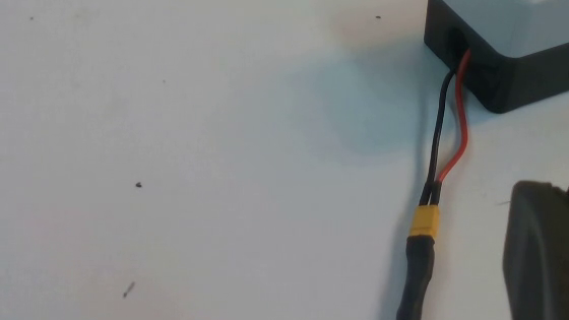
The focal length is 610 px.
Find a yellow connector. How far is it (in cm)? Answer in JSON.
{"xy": [428, 215], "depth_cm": 25.3}
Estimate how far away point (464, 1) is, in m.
0.30
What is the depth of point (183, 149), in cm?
29.5
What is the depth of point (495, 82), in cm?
29.7
